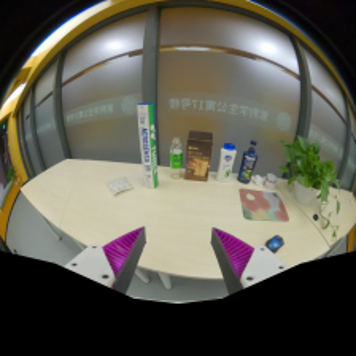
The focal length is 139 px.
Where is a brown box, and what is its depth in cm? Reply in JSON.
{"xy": [199, 155], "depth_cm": 64.0}
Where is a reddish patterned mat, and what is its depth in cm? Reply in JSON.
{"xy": [263, 204], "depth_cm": 56.4}
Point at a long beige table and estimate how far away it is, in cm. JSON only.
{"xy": [159, 207], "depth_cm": 56.5}
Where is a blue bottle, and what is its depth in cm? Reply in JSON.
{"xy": [248, 161], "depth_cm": 62.9}
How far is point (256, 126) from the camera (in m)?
0.698
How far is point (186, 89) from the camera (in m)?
0.663
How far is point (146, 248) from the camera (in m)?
0.404
